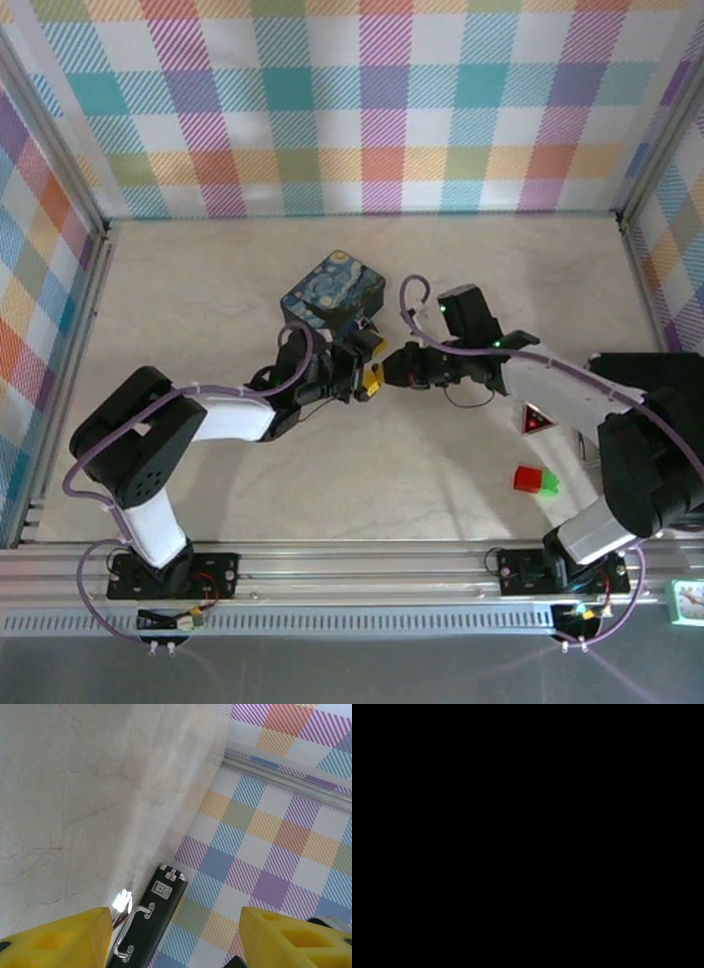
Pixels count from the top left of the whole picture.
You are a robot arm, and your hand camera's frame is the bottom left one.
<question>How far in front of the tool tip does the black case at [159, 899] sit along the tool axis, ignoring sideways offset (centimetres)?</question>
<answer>It's 28.3 centimetres.</answer>
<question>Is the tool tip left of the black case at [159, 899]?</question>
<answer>no</answer>
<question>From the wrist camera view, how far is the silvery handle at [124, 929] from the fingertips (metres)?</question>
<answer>About 0.375 metres.</answer>
